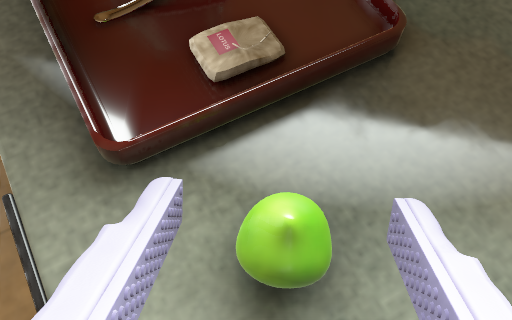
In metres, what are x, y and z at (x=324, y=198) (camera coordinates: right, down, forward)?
(0.036, 0.021, 0.251)

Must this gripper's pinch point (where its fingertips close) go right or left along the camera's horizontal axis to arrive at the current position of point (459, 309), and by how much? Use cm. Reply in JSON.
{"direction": "right", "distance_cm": 3.5}

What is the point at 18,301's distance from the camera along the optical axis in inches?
43.26

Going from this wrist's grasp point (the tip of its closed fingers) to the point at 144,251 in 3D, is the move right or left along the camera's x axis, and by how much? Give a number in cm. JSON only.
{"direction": "left", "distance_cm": 3.9}

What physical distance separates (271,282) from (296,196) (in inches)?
1.52

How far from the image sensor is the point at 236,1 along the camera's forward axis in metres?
0.316

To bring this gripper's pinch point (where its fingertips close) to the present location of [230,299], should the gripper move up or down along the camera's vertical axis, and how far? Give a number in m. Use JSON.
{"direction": "down", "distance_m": 0.049}

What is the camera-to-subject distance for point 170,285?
227mm

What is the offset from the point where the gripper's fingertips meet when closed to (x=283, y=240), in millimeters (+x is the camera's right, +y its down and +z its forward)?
(1, 15, 26)

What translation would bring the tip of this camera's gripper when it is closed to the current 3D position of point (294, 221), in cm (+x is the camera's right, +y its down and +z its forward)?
(0.5, 0.7, 2.5)

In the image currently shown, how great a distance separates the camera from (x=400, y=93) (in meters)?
0.286

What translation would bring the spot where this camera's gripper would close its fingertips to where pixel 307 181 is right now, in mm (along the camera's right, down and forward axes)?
(17, -6, 89)

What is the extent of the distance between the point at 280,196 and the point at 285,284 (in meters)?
0.038

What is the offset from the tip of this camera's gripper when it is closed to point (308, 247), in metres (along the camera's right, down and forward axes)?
(0.012, 0.019, 0.031)

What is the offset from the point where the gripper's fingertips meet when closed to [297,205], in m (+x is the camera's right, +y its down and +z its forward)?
(0.007, 0.002, 0.035)

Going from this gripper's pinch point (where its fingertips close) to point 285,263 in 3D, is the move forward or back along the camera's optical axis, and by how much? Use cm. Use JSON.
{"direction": "forward", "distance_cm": 2.7}

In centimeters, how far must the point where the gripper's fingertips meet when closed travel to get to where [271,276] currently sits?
4.4

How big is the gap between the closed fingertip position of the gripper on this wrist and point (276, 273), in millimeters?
41

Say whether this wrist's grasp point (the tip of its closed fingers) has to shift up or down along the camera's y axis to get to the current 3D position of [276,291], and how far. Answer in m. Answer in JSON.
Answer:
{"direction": "down", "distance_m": 0.046}

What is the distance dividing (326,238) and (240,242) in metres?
0.038
